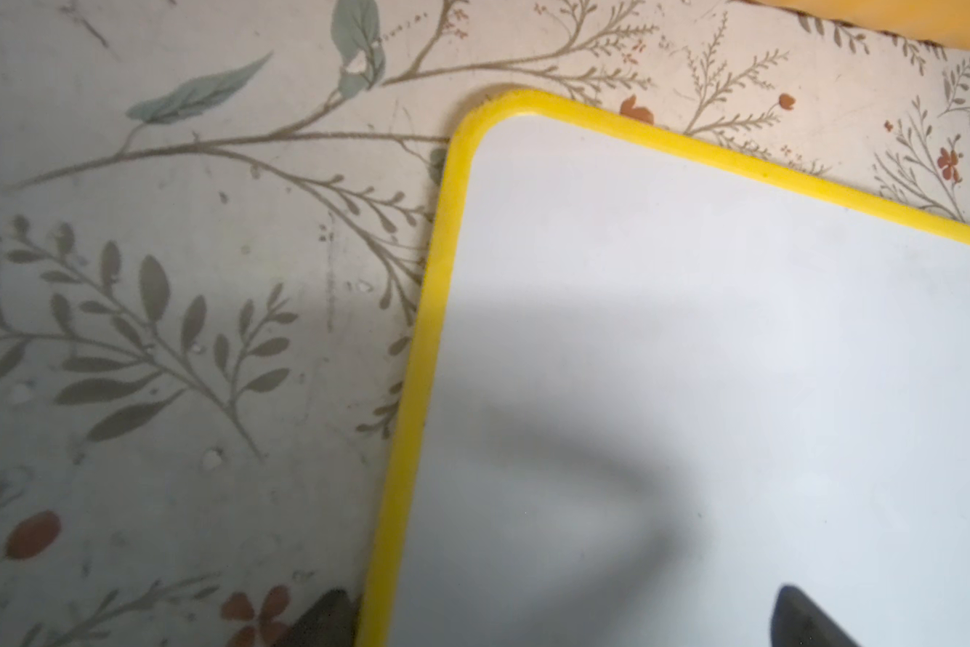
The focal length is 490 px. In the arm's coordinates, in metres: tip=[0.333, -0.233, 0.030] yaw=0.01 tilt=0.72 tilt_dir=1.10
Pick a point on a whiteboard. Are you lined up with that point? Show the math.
Whiteboard: at (742, 383)
Spot straight below the gripper: (533, 587)
Gap right in the image ≈ 0.054 m
Gap up in the image ≈ 0.043 m
Image right, in the arm's axes = (cos(yaw), sin(yaw)) = (cos(0.01), sin(0.01)) = (1.000, 0.010)
Image up, in the arm's axes = (-sin(yaw), cos(yaw)) = (-0.010, 1.000)
Move = gap right × image right + gap up × image up = 0.054 × (1.000, 0.010) + 0.043 × (-0.010, 1.000) = (0.054, 0.044) m
Goal = tip + move = (0.333, -0.233) + (0.054, 0.044) = (0.387, -0.189) m
Length of the move = √(0.054² + 0.044²) = 0.070 m
Lined up (within 0.02 m)? 0.070 ≥ 0.02, so no
